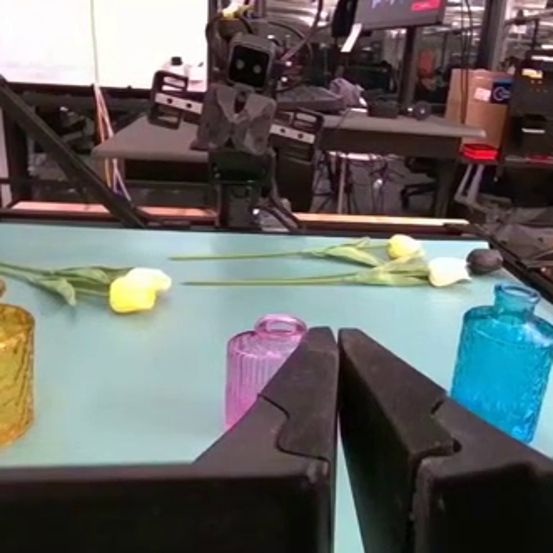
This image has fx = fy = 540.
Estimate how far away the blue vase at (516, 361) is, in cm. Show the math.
Physical size ≈ 5.9 cm
Edge pixels: (459, 347), (548, 370)
Size in pixels = √((548 - 459)² + (370 - 347)²) = 92 px
Depth = focal length · physical size / size in pixels = 540 · 5.9 / 92 = 34.6 cm
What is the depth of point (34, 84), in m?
3.107
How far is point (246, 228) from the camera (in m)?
0.767
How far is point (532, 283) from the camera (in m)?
0.673
